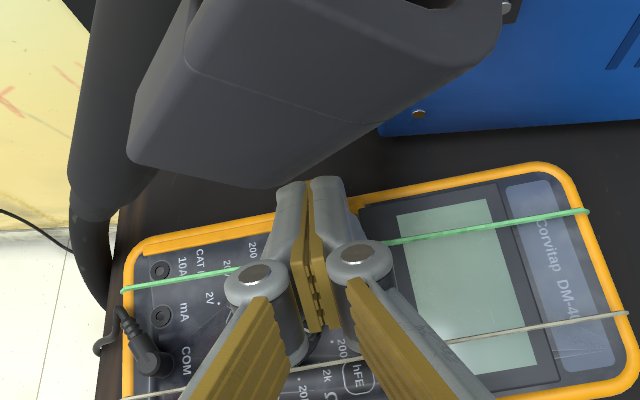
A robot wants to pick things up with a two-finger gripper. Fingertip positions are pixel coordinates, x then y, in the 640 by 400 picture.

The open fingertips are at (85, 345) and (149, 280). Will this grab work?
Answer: No

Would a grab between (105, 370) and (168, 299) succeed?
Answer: Yes

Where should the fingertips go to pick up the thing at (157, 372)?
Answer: [[111, 373], [174, 310]]

